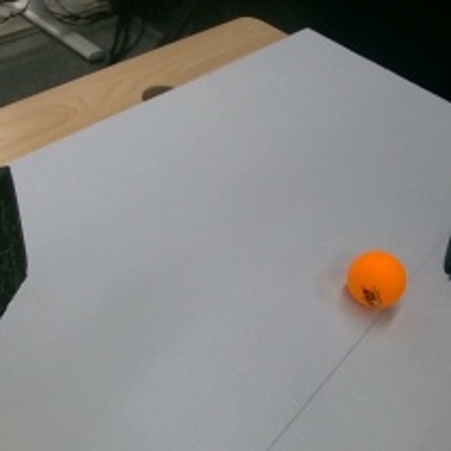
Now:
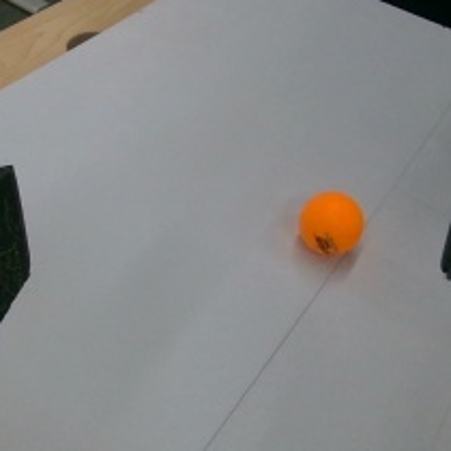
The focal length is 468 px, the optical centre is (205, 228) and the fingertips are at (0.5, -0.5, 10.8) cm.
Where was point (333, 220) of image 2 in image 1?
[380, 275]
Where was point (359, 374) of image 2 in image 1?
[397, 414]
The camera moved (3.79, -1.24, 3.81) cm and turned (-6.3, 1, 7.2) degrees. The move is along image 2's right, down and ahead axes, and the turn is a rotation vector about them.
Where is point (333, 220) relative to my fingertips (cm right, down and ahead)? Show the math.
Match in image 1: (380, 275)
Lens distortion: small
Without the rotation = (380, 275) rotated by (6.3, -1, -7.2) degrees = (372, 202)
Shift in x = 372 − 333 = 39 px
Pixels from centre = 372 − 205 = 167 px
Depth = (focal length × move right − pixels from centre × move ahead) ÷ shift = (468 × 3.79 − 167 × 3.81) ÷ 39 = (1773.72 − 636.27) ÷ 39 = 1137.45 ÷ 39 = 29.2 cm
Right of the camera = (x − centre x) × depth ÷ focal length = (333 − 205) × 29.2 ÷ 468 = 8.0 cm
Down from the camera = (y − centre y) × depth ÷ focal length = (220 − 228) × 29.2 ÷ 468 = -0.5 cm
From the fingertips = (right, down, depth) − fingertips = (8.0, -0.5, 29.2) − (0.5, -0.5, 10.8) = (7.5, 0.0, 18.4) cm
Is that point where the fingertips would close? no
